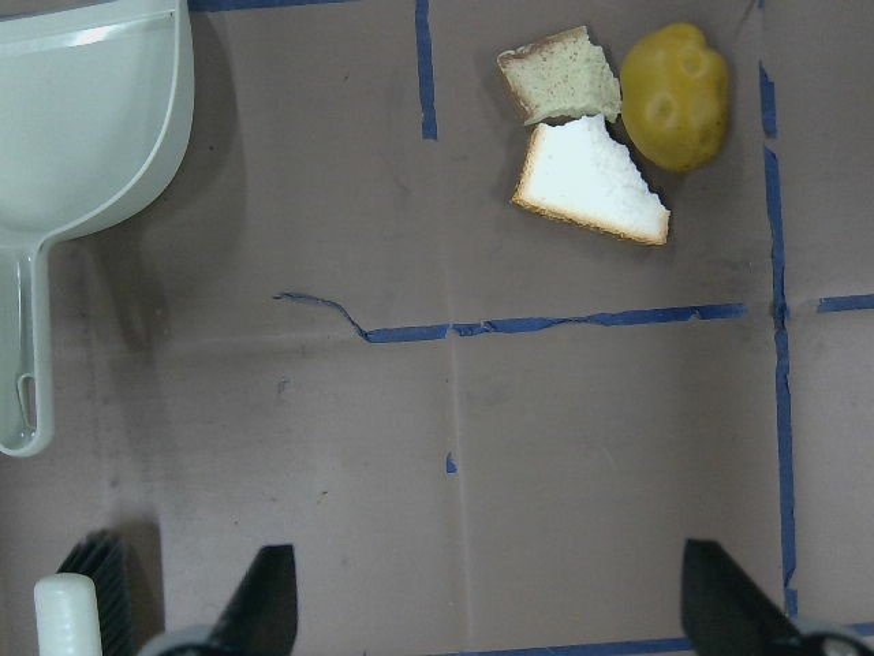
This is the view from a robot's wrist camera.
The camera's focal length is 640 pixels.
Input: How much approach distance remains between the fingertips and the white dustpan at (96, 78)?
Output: Around 30.1 cm forward.
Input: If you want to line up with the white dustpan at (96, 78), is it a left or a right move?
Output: Confirmed: left.
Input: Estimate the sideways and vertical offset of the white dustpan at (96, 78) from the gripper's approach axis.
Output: Go 25.1 cm left and 19.8 cm up.
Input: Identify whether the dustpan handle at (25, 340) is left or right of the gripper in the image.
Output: I'd say left.
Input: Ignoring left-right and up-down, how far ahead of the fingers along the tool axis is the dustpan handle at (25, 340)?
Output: The dustpan handle at (25, 340) is 22.1 cm ahead.
